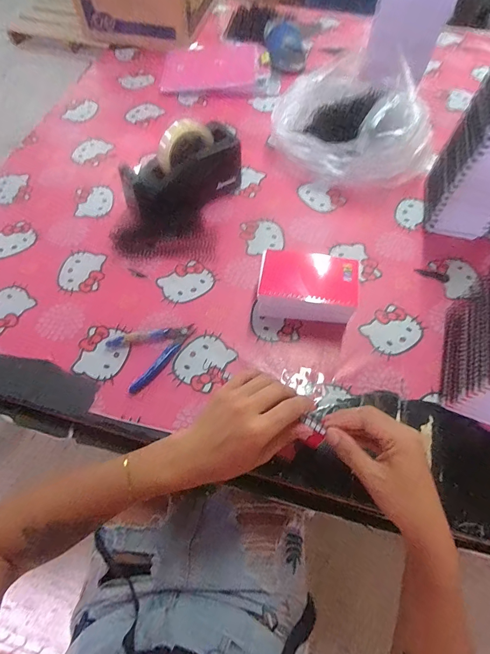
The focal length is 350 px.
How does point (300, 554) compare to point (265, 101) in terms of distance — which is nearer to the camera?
point (300, 554)

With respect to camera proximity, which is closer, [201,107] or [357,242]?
[357,242]

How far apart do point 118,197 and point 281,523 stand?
2.054 ft

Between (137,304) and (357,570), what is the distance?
1124 mm

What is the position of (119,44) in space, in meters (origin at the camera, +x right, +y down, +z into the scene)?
(-0.334, -0.751, 0.922)

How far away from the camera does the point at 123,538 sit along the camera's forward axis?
524 millimetres

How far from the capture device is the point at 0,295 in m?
0.544

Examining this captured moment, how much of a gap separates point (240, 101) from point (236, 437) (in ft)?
2.526

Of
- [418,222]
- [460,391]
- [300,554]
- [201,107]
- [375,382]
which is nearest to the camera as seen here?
[460,391]

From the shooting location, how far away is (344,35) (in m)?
0.935

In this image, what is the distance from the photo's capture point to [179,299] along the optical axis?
53.7 centimetres

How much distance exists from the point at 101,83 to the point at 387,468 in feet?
3.339

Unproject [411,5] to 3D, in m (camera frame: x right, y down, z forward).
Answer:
(0.310, -0.599, 0.644)

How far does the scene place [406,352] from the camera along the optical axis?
1.621 ft

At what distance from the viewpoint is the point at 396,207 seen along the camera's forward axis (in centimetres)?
62.7

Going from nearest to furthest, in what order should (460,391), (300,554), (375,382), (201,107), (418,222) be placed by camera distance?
1. (460,391)
2. (375,382)
3. (300,554)
4. (418,222)
5. (201,107)

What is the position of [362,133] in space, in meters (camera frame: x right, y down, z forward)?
(0.194, -0.320, 0.573)

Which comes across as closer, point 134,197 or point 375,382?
point 375,382

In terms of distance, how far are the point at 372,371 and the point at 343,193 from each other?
1.143ft

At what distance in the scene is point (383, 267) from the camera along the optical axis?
564 millimetres

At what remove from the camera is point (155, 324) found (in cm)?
51.5

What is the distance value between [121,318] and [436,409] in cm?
45.8

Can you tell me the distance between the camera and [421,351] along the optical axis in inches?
19.36
